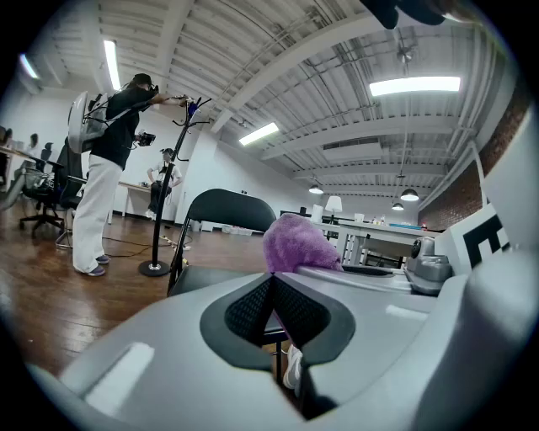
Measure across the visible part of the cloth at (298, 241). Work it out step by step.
Physical span ≈ 7.2 cm
Endpoints: (262, 243), (327, 241)
Apparent span = √((327 − 262)² + (243 − 241)²) = 65 px
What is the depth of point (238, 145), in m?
3.57
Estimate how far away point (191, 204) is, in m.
0.52
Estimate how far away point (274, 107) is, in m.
2.22
